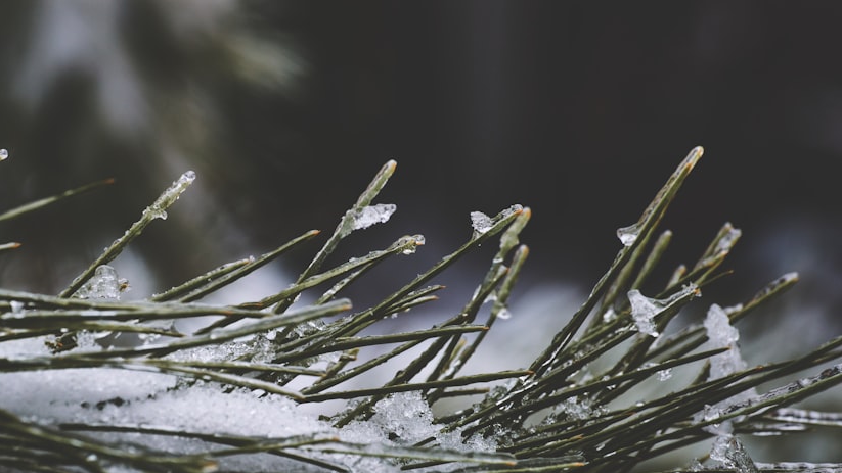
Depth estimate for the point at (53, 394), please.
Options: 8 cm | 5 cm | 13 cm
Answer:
13 cm
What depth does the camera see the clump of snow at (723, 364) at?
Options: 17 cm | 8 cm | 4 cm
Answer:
17 cm
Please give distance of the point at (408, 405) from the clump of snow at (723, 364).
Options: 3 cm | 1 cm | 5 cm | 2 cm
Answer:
5 cm
